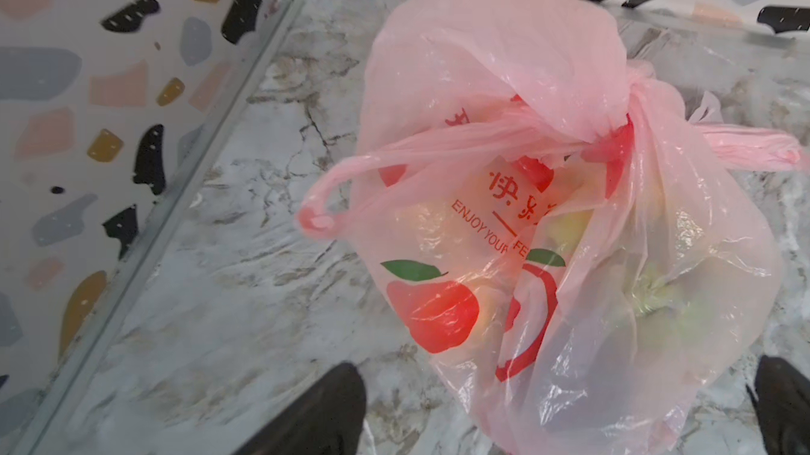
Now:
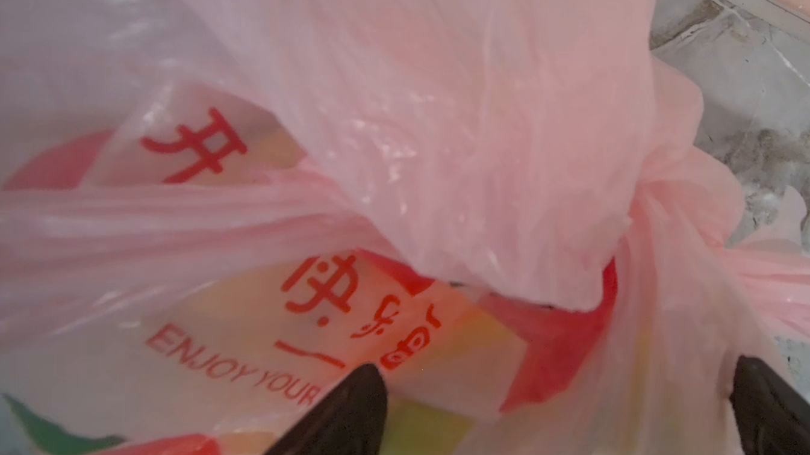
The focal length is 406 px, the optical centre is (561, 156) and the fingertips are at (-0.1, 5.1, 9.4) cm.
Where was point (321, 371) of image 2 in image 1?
[507, 236]
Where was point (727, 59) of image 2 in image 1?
[673, 59]
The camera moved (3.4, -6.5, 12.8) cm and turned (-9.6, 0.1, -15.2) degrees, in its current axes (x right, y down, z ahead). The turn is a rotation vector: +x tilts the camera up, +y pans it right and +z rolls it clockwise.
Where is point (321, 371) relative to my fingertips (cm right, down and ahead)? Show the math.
Match in image 1: (507, 236)
Lens distortion: small
Corrected for the turn = (507, 236) rotated by (9.6, -0.1, 15.2) degrees = (497, 151)
Parallax in y = 151 - 371 = -220 px
Pixels from centre = 151 - 156 = -5 px
Depth = (focal length * move down - pixels from centre * move ahead) / parallax = (406 * (-6.5) - (-5) * 12.8) / (-220) = (-2639 - (-64)) / (-220) = -2575 / (-220) = 11.7 cm
Right of the camera ~ -6.9 cm
Down from the camera ~ 5.8 cm
From the fingertips = (right, down, depth) - fingertips = (-6.9, 5.8, 11.7) - (-0.1, 5.1, 9.4) = (-6.8, 0.7, 2.3) cm
Between the fingers? no
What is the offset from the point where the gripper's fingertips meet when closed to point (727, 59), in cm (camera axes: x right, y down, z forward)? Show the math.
Match in image 1: (673, 59)
Lens distortion: small, but non-square pixels can throw off triangulation
Depth ~ 25.2 cm
Right of the camera ~ 10.4 cm
Down from the camera ~ -5.7 cm
From the fingertips = (right, down, depth) - fingertips = (10.4, -5.7, 25.2) - (-0.1, 5.1, 9.4) = (10.5, -10.8, 15.8) cm
Between the fingers? no
